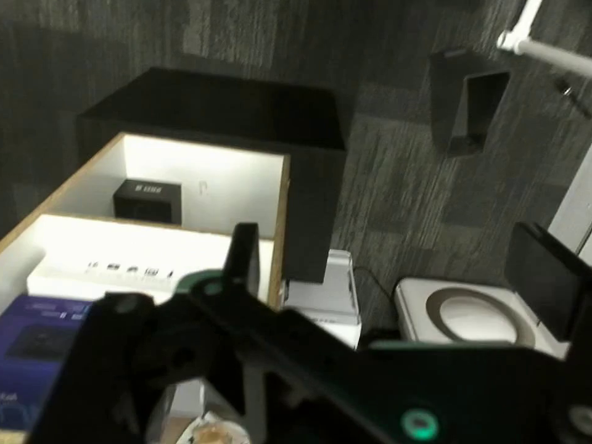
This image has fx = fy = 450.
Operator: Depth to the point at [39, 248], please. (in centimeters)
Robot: 59.2
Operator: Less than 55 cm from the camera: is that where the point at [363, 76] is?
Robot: no
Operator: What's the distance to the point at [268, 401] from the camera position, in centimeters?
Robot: 9.4
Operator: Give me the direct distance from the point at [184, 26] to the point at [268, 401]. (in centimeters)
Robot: 123.6
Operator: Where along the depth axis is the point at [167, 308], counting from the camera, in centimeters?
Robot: 10.9
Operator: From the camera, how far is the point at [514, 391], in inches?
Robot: 3.3
